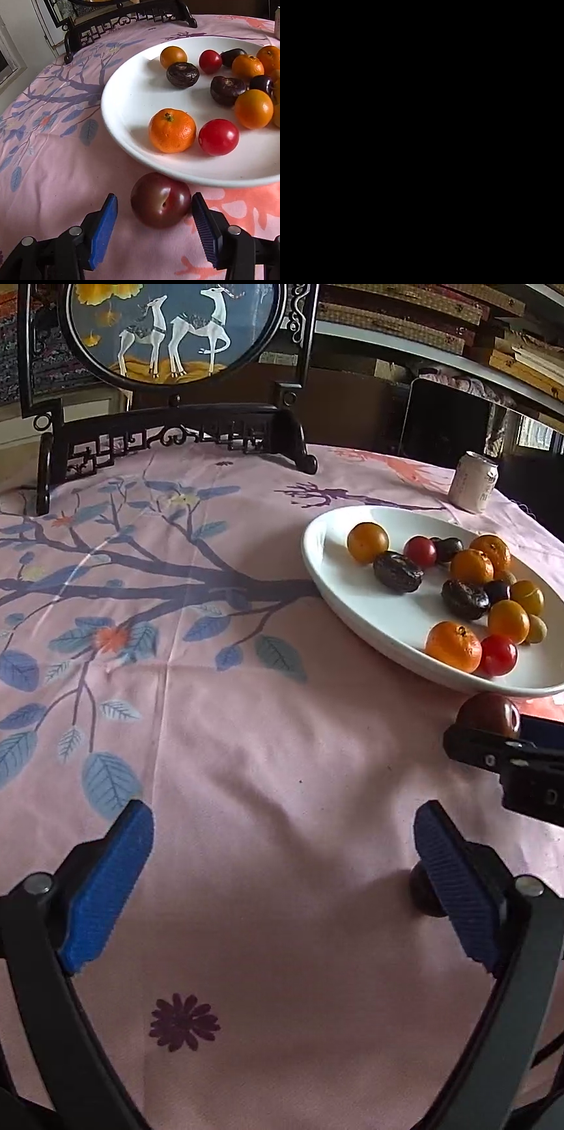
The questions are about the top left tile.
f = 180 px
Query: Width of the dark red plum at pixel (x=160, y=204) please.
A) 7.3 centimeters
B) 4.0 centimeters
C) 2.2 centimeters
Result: B
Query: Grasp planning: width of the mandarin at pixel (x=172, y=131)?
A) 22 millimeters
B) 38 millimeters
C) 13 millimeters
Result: B
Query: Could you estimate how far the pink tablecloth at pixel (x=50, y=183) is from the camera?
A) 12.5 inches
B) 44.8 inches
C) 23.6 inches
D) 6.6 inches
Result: D
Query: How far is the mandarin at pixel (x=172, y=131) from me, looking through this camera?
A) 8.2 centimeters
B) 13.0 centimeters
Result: B
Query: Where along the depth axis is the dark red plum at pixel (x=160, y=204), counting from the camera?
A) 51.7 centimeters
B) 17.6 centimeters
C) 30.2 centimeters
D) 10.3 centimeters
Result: D
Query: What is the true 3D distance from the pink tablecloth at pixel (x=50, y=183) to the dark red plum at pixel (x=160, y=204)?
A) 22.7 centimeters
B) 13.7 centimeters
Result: B
